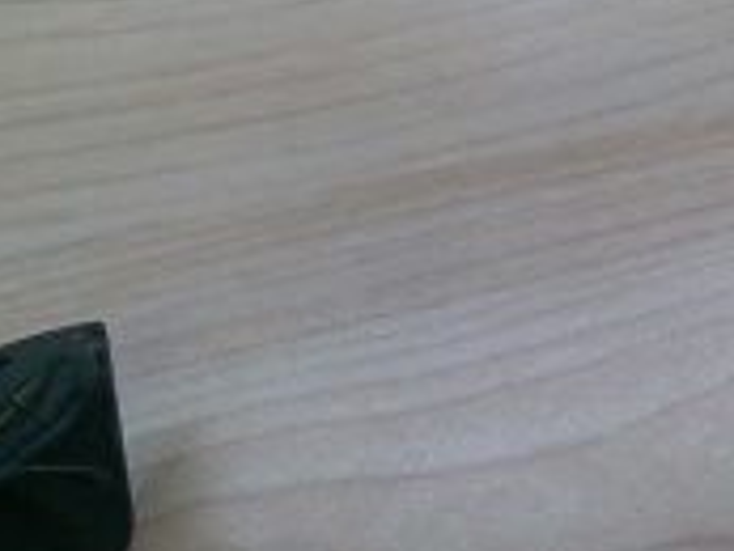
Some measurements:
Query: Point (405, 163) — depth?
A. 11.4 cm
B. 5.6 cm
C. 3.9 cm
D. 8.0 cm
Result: A
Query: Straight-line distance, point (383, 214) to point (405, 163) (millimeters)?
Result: 8 mm.
